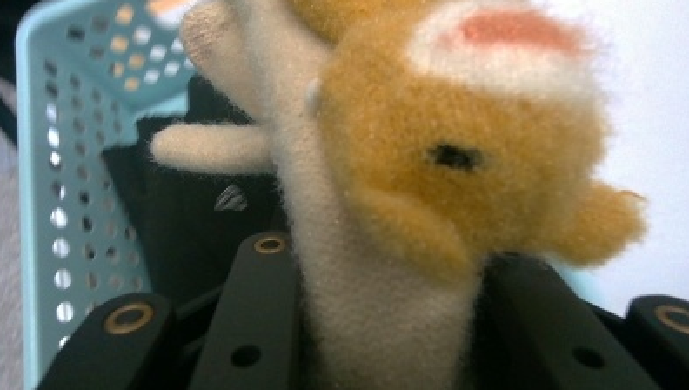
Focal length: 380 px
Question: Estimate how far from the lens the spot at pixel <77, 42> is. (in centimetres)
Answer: 21.4 cm.

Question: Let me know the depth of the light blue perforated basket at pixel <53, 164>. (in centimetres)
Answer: 19.1 cm.

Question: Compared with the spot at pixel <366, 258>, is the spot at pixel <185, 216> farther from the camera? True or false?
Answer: True.

